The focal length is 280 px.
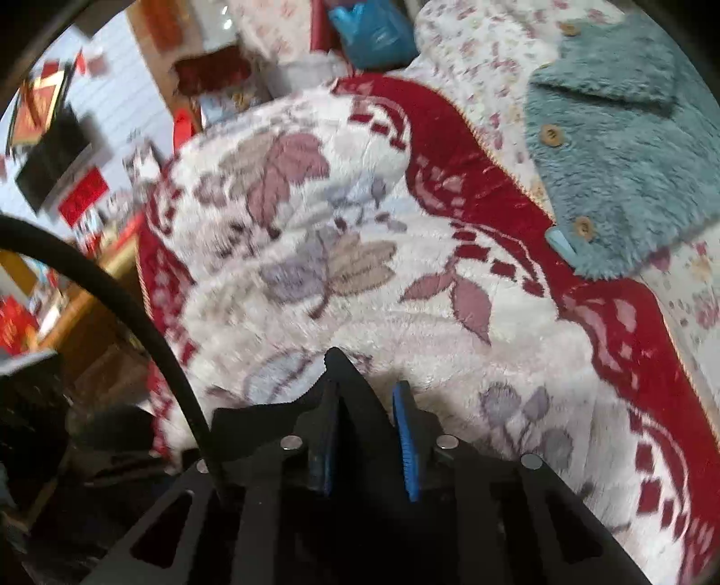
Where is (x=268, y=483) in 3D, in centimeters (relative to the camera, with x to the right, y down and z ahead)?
(-2.5, 4.3, 6.1)

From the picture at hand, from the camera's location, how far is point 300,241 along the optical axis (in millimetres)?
283

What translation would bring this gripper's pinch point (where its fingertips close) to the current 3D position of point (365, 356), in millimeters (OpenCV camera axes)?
(1, -13, 45)

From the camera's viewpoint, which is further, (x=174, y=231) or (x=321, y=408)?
(x=174, y=231)

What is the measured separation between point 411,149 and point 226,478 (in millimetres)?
359

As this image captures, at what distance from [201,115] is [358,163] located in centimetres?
117.3

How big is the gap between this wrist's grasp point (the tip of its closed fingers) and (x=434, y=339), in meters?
0.065

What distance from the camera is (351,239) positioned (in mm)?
268

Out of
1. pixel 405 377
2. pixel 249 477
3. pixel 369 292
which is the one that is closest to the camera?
pixel 249 477

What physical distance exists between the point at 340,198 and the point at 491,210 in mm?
175

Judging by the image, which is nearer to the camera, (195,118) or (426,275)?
(426,275)

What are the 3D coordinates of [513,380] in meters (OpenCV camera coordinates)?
(0.079, 0.032, 0.129)

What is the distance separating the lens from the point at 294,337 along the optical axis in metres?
0.195

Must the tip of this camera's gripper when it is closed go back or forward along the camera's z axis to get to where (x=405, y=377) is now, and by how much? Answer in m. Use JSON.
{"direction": "forward", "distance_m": 0.027}

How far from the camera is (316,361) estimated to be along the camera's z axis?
0.588ft

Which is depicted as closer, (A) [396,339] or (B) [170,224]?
(A) [396,339]

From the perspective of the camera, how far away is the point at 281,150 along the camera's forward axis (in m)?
0.282

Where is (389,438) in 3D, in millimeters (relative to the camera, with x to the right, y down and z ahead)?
(10, 47, 101)

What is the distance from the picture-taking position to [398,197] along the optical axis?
12.14 inches

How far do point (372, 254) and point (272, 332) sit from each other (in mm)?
109

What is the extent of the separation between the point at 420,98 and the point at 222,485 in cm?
44.5

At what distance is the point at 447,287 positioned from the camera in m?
0.200

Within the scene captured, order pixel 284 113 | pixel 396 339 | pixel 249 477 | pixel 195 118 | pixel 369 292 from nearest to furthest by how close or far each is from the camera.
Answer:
pixel 249 477
pixel 396 339
pixel 369 292
pixel 284 113
pixel 195 118

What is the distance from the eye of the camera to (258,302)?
22.8 cm

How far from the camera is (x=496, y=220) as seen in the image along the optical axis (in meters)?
0.261

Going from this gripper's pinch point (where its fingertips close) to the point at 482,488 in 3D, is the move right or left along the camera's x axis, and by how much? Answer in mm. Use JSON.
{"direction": "right", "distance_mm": 30}
